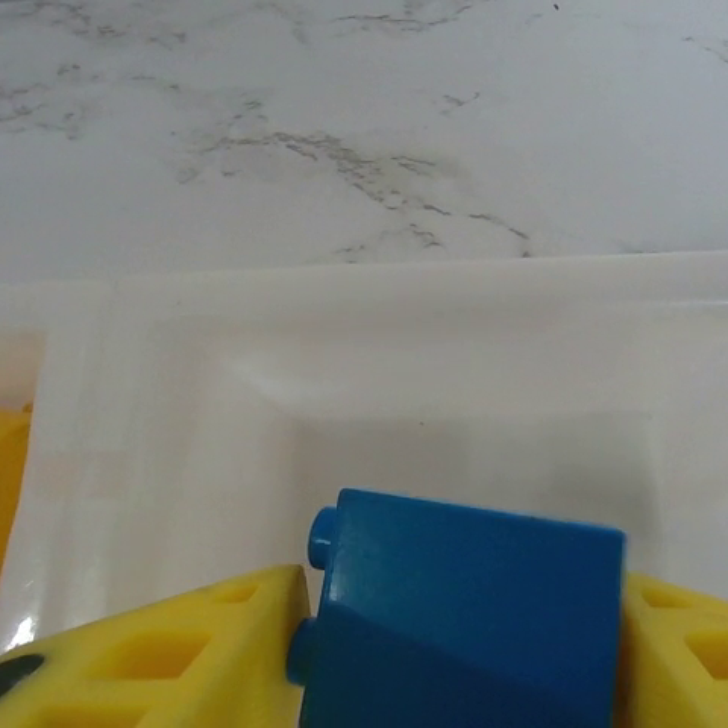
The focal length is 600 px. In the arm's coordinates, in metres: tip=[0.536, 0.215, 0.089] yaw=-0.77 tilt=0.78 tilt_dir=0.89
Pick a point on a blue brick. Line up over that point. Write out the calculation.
Blue brick: pixel (469, 593)
Going straight down, the gripper lands at: (449, 599)
Error right in the image: about 0.004 m
Error up in the image: about 0.001 m
Image right, in the arm's axes = (cos(yaw), sin(yaw)) = (cos(-0.77), sin(-0.77)) = (0.718, -0.696)
Image up, in the arm's axes = (-sin(yaw), cos(yaw)) = (0.696, 0.718)
Move = error right * image right + error up * image up = 0.004 * (0.718, -0.696) + 0.001 * (0.696, 0.718) = (0.004, -0.002) m
Target = tip + move = (0.536, 0.215) + (0.004, -0.002) = (0.540, 0.213) m
Length of the move = sqrt(0.004^2 + (-0.002)^2) = 0.004 m
Lined up before moving (within 0.02 m)? 0.004 < 0.02, so yes
